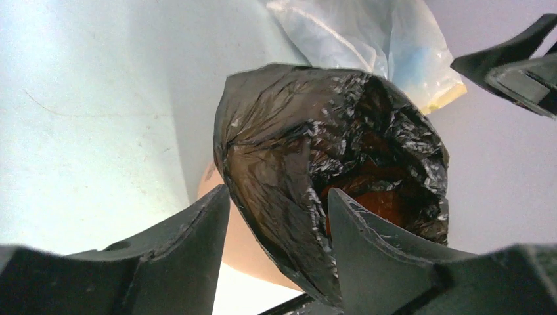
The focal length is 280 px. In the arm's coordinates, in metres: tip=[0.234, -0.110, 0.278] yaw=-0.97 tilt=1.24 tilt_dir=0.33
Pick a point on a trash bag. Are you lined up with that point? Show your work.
Trash bag: pixel (322, 129)
Spot straight below the gripper: (146, 217)
Error right in the image ≈ 0.069 m
Error up in the image ≈ 0.060 m
Image right, in the arm's axes = (cos(yaw), sin(yaw)) = (cos(-0.97), sin(-0.97)) = (0.565, -0.825)
Image up, in the arm's axes = (-sin(yaw), cos(yaw)) = (0.825, 0.565)
Move = error right × image right + error up × image up = 0.069 × (0.565, -0.825) + 0.060 × (0.825, 0.565) = (0.088, -0.023) m
New position = tip + move = (0.234, -0.110) + (0.088, -0.023) = (0.322, -0.133) m
Distance to move = √(0.088² + (-0.023)²) = 0.091 m
Lined up (within 0.02 m)? 0.091 ≥ 0.02, so no
